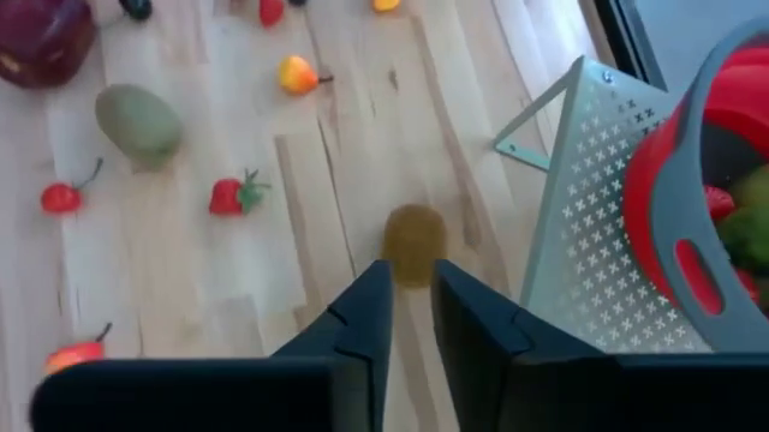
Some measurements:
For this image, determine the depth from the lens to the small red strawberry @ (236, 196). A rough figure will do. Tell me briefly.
It's about 0.32 metres away.
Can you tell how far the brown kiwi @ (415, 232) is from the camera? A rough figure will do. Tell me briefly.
The brown kiwi @ (415, 232) sits about 0.32 metres away.
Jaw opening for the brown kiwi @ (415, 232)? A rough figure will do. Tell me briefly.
Probably around 0.05 metres.
